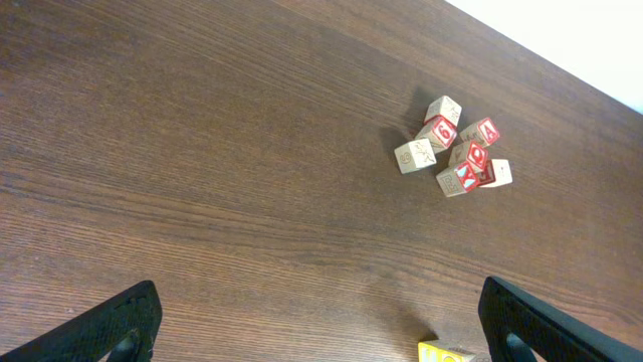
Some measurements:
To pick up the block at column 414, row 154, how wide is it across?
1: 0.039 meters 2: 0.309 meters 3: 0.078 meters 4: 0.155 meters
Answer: 1
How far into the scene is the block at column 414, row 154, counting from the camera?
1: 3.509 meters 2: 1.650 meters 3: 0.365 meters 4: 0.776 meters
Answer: 3
